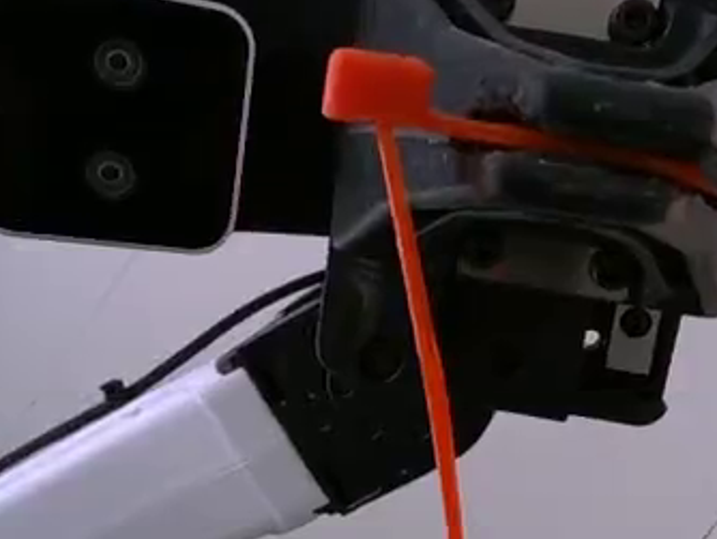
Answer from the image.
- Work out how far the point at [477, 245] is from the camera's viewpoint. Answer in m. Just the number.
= 0.131
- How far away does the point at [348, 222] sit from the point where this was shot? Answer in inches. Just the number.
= 5.1
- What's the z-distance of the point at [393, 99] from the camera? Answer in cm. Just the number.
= 6.7
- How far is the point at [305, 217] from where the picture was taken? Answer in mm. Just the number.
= 166
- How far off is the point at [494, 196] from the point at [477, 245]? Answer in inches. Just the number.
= 2.3
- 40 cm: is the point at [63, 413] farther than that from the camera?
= yes
